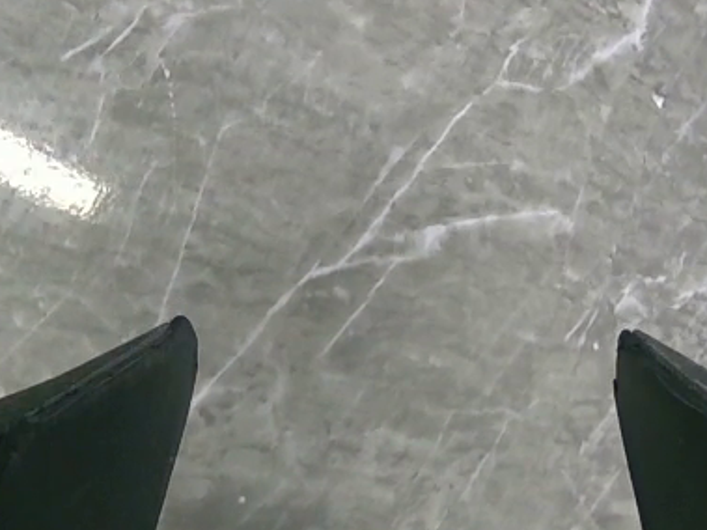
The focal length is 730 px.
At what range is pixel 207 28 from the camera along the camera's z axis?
0.321 meters

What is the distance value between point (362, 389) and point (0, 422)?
9.93 inches

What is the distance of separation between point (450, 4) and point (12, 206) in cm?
22.7

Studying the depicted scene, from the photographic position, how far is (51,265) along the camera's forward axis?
0.292 meters

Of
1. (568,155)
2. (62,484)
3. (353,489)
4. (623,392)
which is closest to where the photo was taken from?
(62,484)

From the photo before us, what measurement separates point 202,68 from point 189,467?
6.60 inches

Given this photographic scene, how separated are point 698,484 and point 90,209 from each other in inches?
10.10

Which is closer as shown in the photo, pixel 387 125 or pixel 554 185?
pixel 387 125

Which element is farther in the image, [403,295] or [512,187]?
[512,187]

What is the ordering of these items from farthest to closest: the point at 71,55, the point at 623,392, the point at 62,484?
the point at 71,55
the point at 623,392
the point at 62,484

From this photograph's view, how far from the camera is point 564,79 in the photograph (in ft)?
1.317

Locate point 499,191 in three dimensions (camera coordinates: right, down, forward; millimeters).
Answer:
(77, -39, 379)

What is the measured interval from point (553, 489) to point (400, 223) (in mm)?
167

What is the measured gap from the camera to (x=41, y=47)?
0.967 feet

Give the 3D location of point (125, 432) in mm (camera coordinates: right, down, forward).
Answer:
(-36, 27, 121)

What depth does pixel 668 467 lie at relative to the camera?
11.2cm

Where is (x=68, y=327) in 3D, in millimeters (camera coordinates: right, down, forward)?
(-109, 24, 293)

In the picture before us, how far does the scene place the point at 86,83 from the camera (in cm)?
30.0

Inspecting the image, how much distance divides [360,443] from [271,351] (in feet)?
0.201

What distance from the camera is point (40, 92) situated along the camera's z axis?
0.294 metres

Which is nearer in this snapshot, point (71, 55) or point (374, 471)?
point (71, 55)

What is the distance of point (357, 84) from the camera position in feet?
1.143

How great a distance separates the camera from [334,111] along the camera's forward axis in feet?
1.126
